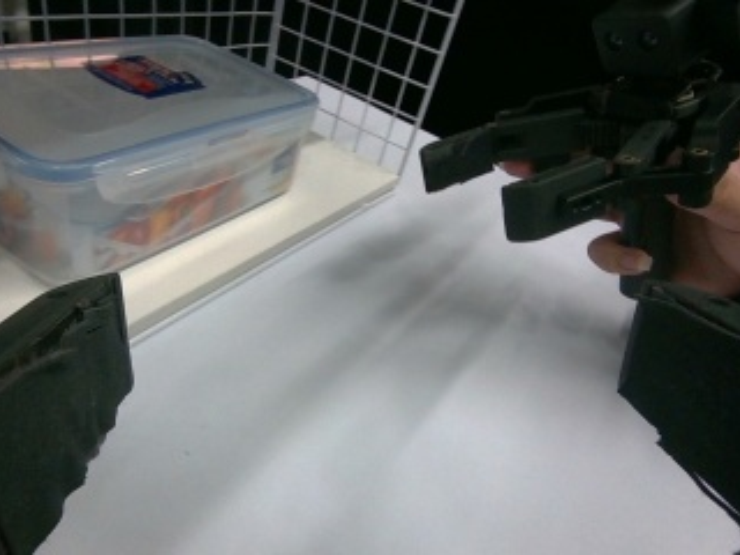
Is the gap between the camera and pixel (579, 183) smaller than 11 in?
Yes.
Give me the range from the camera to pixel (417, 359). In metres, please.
I'd say 0.276 m.
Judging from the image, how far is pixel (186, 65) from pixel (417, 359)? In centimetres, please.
They're about 22.0 cm apart.
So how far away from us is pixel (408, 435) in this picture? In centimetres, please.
I'd say 23.4 cm.
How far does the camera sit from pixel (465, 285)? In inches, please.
I'd estimate 13.7 in.
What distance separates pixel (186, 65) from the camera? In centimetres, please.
Approximately 29.3 cm.
